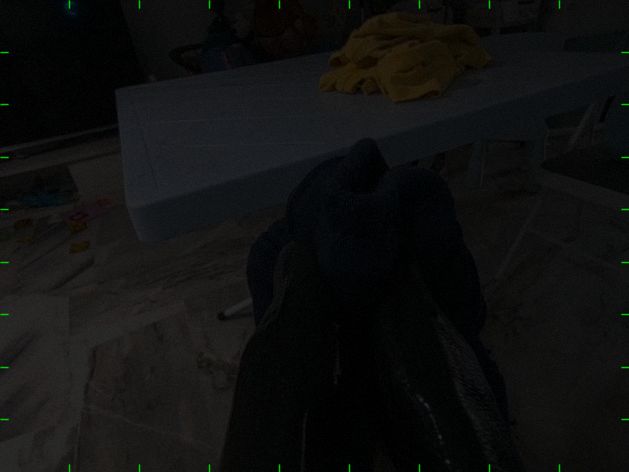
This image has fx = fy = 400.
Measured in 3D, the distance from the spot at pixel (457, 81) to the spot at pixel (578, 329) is 84 centimetres.
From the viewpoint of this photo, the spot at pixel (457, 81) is 60 centimetres away.
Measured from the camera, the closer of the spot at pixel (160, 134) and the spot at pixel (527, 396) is the spot at pixel (160, 134).
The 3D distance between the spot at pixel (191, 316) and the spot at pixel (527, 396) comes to 96 centimetres.
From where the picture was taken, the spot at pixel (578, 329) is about 108 centimetres away.
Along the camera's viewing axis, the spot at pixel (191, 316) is 127 centimetres out.
